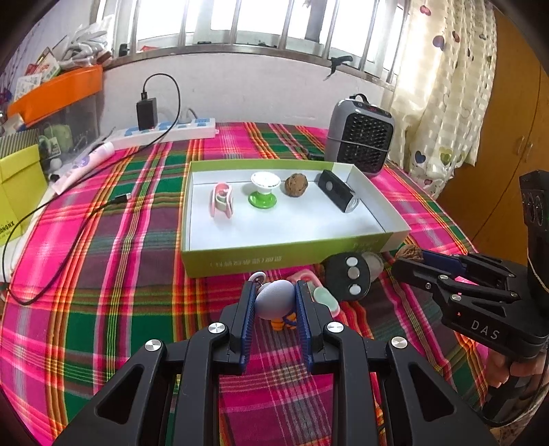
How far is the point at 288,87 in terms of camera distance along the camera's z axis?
508mm

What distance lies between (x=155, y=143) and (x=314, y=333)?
0.440 meters

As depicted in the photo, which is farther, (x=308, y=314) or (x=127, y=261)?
(x=127, y=261)

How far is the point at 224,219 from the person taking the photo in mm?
225

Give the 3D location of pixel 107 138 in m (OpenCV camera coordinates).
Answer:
(-0.366, -0.209, 0.320)

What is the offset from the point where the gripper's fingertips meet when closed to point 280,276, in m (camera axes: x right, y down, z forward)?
(0.005, 0.004, 0.055)

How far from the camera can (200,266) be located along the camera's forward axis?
0.522ft

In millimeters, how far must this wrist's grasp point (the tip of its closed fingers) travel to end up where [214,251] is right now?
53

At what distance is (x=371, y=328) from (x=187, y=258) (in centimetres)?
16.3

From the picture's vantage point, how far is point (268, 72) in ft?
1.517

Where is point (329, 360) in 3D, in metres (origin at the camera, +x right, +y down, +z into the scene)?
(0.019, 0.045, 0.063)

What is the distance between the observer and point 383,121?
27.4cm

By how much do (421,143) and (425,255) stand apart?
0.695 meters

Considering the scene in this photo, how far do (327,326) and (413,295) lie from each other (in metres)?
0.173

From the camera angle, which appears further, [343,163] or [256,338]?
[343,163]

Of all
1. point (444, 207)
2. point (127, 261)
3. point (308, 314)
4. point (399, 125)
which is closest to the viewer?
point (308, 314)

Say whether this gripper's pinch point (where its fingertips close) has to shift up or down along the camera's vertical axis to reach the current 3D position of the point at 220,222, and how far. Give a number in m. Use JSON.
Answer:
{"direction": "up", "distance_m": 0.046}

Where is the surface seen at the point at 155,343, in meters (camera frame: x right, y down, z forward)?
(-0.045, 0.042, 0.062)

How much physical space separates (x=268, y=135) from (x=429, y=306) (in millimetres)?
442

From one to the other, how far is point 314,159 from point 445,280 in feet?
1.042

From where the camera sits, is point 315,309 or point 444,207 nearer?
point 315,309

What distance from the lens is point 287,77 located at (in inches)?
19.01

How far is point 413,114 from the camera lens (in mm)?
548

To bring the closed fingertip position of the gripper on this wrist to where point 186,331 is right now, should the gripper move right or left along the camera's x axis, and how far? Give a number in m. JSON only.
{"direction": "left", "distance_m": 0.065}

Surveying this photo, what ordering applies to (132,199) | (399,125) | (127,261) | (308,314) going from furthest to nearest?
(399,125), (132,199), (127,261), (308,314)

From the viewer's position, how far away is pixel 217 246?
0.645ft

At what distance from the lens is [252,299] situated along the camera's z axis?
0.100 metres
